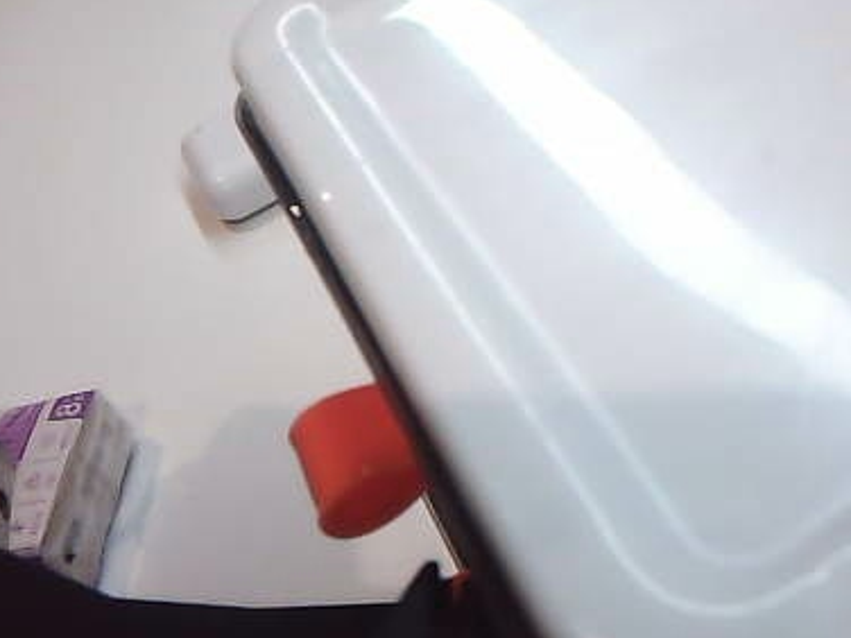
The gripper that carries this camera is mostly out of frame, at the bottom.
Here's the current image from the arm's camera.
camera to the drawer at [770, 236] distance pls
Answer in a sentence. That's 0.100 meters.
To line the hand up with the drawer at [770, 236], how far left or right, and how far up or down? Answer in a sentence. Shift 0.029 meters to the right and 0.027 meters up.
